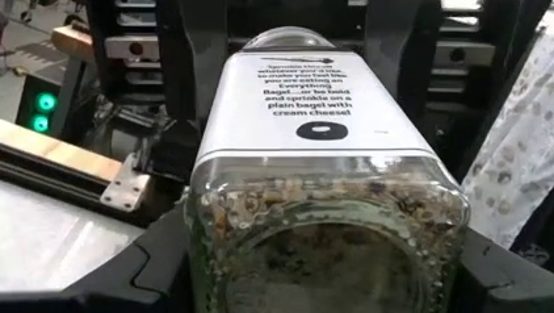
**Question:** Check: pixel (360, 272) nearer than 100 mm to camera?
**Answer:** yes

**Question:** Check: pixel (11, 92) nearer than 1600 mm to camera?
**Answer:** no

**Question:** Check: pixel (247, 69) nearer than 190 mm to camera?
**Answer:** yes

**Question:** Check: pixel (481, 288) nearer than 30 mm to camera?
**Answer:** no

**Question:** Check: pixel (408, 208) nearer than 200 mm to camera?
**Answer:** yes

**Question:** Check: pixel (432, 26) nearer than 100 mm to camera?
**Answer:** no

